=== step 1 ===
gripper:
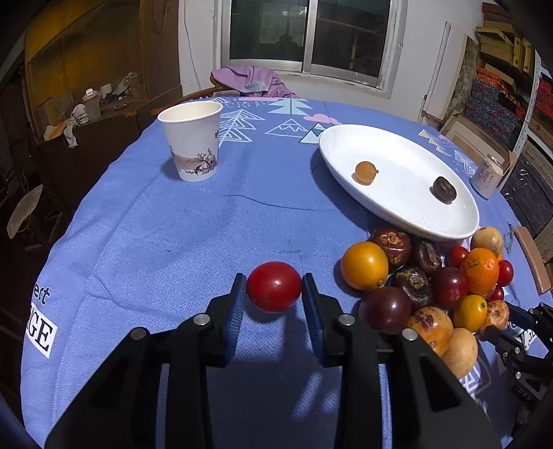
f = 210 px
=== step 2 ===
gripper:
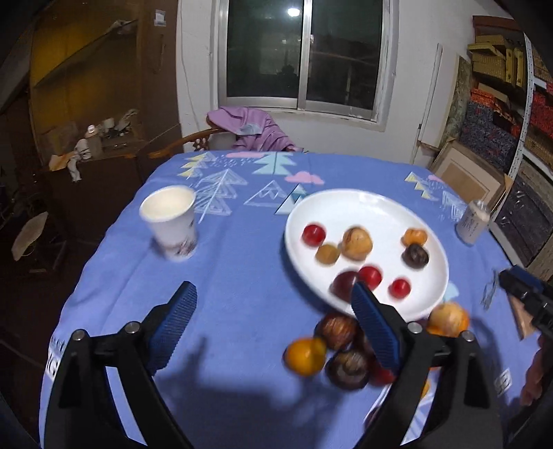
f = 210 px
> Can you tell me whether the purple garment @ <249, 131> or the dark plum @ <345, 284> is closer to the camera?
dark plum
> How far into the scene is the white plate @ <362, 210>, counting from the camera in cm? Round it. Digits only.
36
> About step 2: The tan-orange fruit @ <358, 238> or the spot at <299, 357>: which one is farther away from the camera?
tan-orange fruit @ <358, 238>
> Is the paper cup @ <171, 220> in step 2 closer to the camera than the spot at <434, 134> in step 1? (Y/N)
Y.
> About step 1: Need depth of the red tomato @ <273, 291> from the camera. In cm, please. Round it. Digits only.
11
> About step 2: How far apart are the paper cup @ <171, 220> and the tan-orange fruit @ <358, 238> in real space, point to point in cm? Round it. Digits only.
23
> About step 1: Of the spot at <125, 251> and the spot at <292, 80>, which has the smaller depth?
spot at <125, 251>
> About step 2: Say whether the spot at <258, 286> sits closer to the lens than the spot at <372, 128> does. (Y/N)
Y.
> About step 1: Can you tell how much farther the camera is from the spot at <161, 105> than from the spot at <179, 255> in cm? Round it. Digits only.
69
